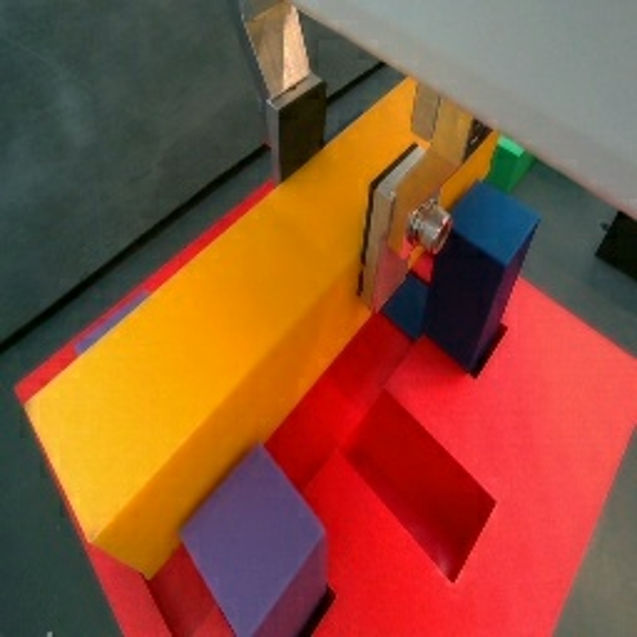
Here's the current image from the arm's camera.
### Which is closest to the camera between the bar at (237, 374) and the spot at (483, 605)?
bar at (237, 374)

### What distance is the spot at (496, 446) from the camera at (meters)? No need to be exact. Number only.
0.18

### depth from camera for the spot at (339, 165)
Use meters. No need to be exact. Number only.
0.14

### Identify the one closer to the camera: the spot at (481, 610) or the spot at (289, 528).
spot at (289, 528)

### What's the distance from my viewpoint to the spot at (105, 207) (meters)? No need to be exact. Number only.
0.31

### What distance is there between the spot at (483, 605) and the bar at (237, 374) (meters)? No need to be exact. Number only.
0.12

